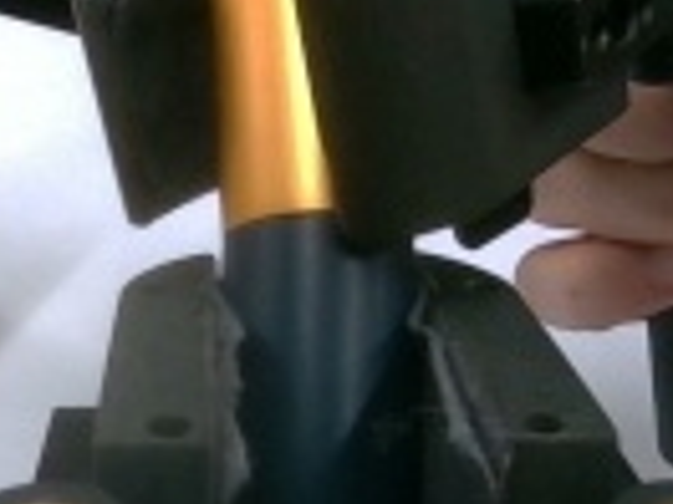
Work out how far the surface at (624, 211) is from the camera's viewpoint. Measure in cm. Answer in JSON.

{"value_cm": 18.0}

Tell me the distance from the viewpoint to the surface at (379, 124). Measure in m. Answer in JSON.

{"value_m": 0.094}

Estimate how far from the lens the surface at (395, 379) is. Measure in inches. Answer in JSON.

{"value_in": 3.3}

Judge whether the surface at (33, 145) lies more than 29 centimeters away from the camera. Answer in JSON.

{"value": true}

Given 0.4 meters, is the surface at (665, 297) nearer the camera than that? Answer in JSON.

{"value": true}

